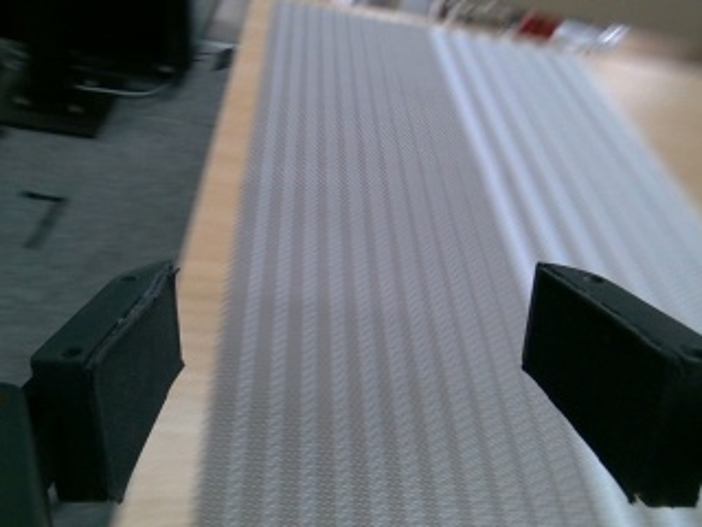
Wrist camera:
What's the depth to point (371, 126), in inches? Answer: 13.5 in.
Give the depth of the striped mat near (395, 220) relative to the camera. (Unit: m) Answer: 0.282 m.
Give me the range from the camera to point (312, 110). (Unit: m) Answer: 0.337 m.
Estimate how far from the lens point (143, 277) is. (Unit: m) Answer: 0.088 m.
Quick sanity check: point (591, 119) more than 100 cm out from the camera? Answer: No.
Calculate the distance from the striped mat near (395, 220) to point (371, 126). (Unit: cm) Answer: 9.6 cm.
